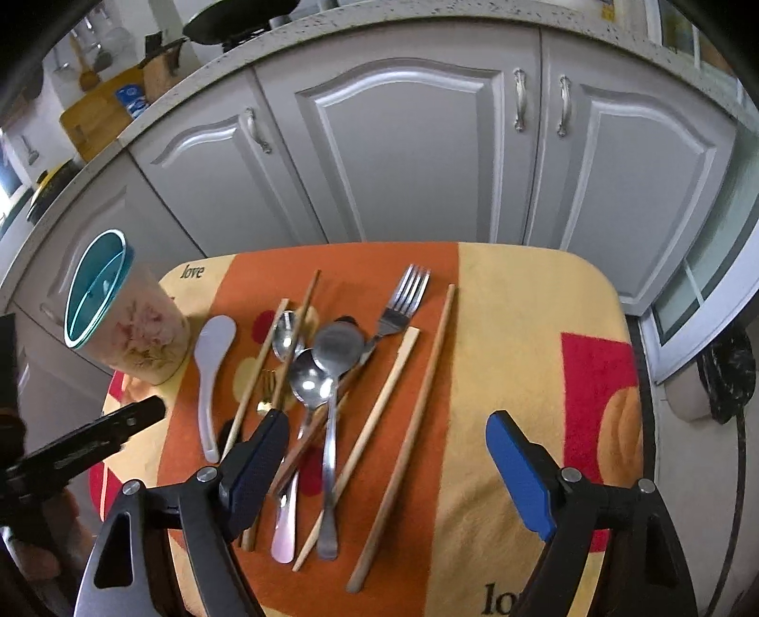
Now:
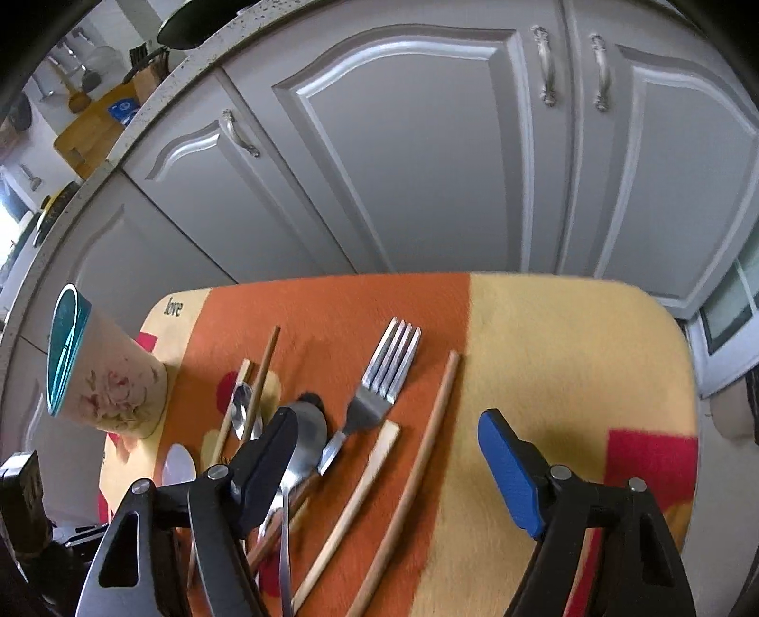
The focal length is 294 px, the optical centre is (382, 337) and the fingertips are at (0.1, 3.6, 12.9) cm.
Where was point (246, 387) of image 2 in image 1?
[290, 314]
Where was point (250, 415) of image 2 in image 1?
[295, 334]
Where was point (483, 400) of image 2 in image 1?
[473, 314]
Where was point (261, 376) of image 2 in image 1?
[304, 306]
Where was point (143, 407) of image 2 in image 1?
[169, 347]
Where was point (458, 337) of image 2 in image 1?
[453, 278]
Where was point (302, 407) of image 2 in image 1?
[341, 324]
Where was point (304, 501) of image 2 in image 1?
[345, 393]
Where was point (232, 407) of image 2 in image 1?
[271, 336]
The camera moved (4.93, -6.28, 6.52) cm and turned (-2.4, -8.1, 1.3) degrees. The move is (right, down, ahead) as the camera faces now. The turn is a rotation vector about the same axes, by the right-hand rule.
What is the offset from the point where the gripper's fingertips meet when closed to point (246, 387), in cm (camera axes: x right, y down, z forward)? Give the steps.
Same point in image 1: (290, 314)
Lens distortion: too large to triangulate
Depth ≈ 18.2 cm
Right of the camera ≈ -9.2 cm
Down from the camera ≈ 3.4 cm
From the fingertips = (right, down, depth) − fingertips = (-9.2, 3.4, 18.2) − (0.1, 3.6, 12.9) = (-9.3, -0.2, 5.3) cm
Is that point where the fingertips would close? no
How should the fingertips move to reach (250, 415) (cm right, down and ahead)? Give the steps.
Same point in image 1: (295, 334)
Lens distortion: too large to triangulate
Depth ≈ 17.1 cm
Right of the camera ≈ -8.5 cm
Down from the camera ≈ 5.0 cm
From the fingertips = (right, down, depth) − fingertips = (-8.5, 5.0, 17.1) − (0.1, 3.6, 12.9) = (-8.6, 1.4, 4.2) cm
Is that point where the fingertips would close? no
